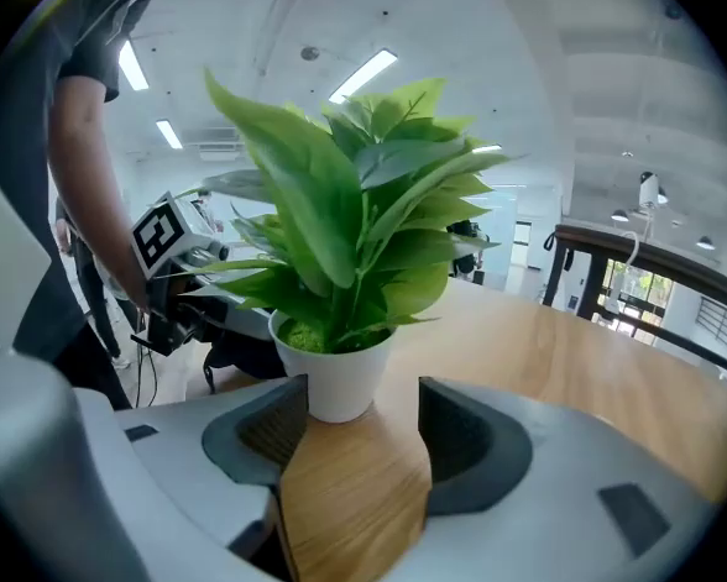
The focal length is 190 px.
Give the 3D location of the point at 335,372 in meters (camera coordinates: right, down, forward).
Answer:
(-0.023, 0.068, 0.147)

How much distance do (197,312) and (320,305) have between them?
5.51 inches

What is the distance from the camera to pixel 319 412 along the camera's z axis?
0.170 meters

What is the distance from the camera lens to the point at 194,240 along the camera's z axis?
16.4cm

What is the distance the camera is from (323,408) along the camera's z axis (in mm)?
166

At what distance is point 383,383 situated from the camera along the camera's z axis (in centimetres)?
23.1

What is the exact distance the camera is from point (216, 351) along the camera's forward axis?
166 millimetres

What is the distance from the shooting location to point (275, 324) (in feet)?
0.566

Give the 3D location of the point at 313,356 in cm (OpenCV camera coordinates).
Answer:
(-3.9, 5.2, 14.0)

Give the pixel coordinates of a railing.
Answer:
[669,263]

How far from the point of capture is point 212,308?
0.159 meters

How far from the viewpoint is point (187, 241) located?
15.3cm

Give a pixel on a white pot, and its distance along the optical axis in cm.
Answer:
[343,386], 15.6 cm
